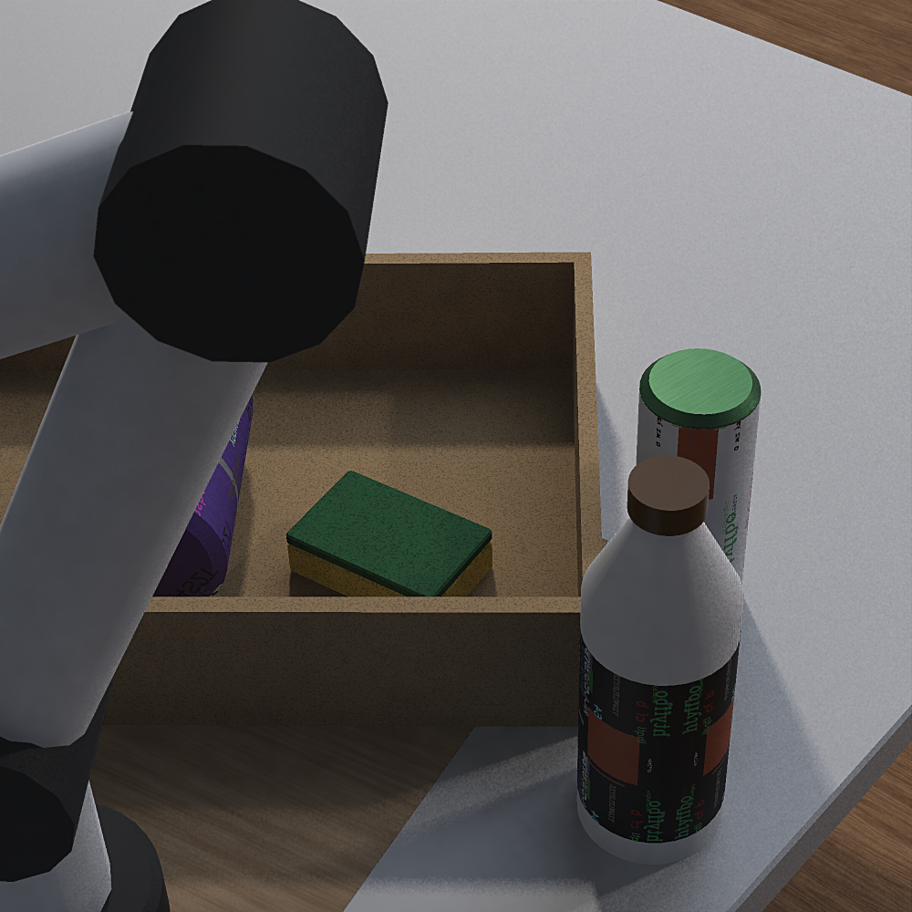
**Question:** Estimate depth: the bottle at (658,672).
**Answer:** 73.9 cm

**Question:** Estimate depth: point (119,865).
**Answer:** 78.5 cm

**Question:** Estimate depth: the sponge at (388,544).
**Answer:** 92.7 cm

**Question:** Estimate depth: point (123,392).
**Answer:** 56.5 cm

**Question:** Estimate depth: point (617,755).
**Answer:** 78.0 cm

